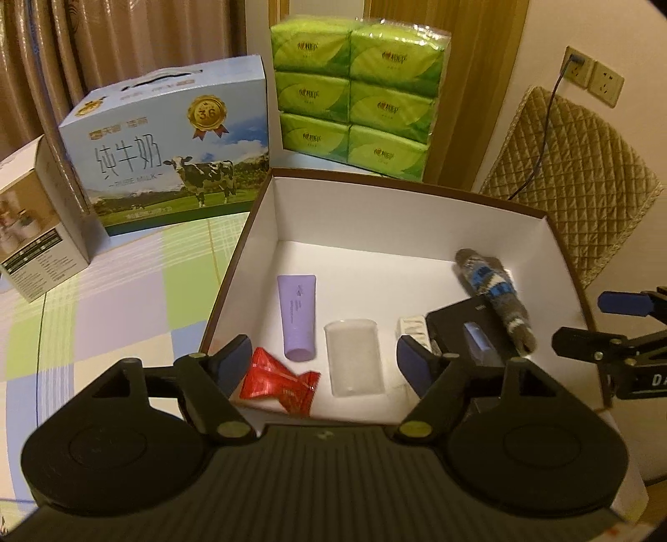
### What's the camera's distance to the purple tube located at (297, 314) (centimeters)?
32.2 cm

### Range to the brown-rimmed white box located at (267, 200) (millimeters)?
323 mm

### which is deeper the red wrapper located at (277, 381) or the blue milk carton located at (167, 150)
The blue milk carton

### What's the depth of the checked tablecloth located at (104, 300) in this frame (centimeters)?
33.5 cm

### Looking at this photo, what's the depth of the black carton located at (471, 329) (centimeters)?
28.9 cm

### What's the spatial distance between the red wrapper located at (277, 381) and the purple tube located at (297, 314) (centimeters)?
7.9 cm

